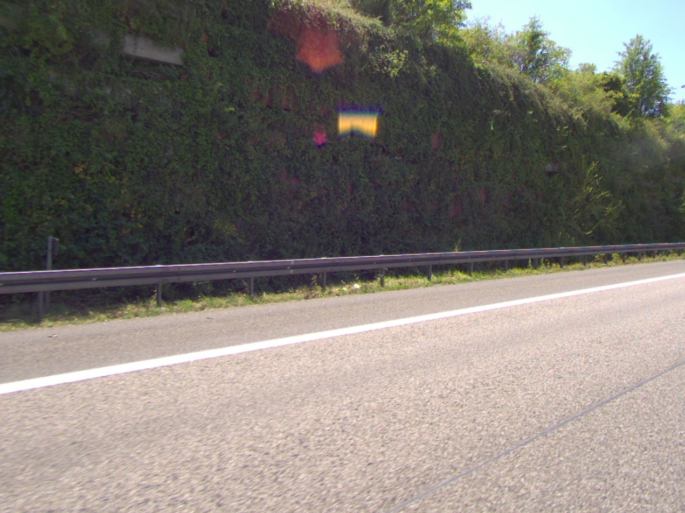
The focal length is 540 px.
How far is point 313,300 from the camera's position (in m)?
10.7

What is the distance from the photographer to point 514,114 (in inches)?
955

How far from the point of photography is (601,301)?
11.1 meters

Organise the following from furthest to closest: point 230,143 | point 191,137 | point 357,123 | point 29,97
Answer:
1. point 357,123
2. point 230,143
3. point 191,137
4. point 29,97

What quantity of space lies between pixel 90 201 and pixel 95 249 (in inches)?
41.2

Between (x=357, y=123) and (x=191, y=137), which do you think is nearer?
(x=191, y=137)

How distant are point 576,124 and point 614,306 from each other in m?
21.3

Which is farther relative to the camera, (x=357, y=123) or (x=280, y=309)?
(x=357, y=123)

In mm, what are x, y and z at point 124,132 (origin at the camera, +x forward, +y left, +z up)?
(11947, 5004, 2754)

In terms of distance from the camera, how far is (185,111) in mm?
13087

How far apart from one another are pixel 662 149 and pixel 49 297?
38994 mm

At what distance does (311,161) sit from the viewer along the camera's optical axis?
15902 mm

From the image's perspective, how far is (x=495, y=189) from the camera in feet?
73.7

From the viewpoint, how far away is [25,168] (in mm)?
10779

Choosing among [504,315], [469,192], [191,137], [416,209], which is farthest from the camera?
[469,192]

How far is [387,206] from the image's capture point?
17757 millimetres

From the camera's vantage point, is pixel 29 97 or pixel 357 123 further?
pixel 357 123

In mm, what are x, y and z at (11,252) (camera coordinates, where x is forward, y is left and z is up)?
(10283, 6532, 70)

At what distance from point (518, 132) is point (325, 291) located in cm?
1616

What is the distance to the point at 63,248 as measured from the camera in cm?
1034

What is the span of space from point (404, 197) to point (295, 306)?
974 cm

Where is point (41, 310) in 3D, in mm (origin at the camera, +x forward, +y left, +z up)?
(9334, 5360, -926)

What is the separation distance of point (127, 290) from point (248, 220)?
4063 mm
